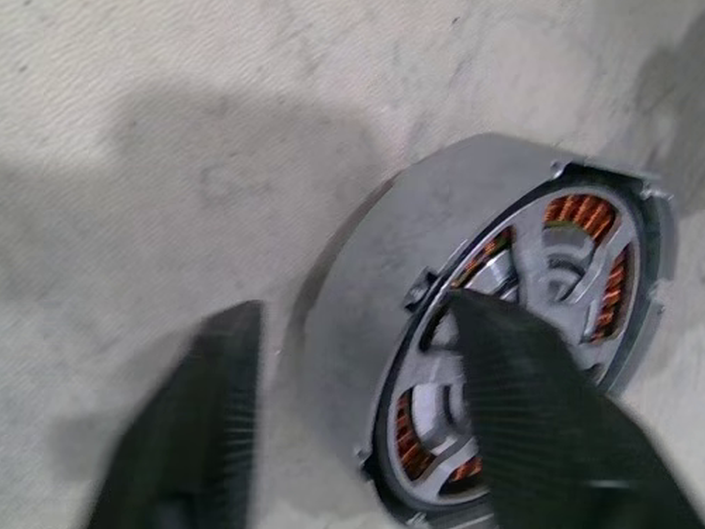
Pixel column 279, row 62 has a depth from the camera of 10.0 cm.
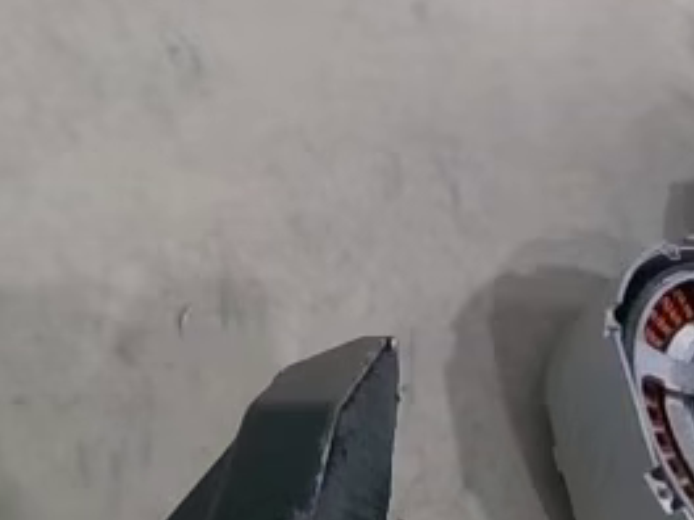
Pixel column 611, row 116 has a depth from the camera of 27.8 cm.
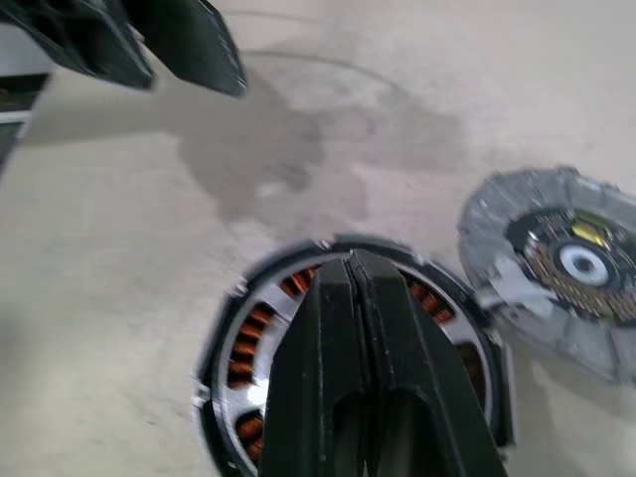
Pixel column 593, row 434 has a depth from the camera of 11.2 cm.
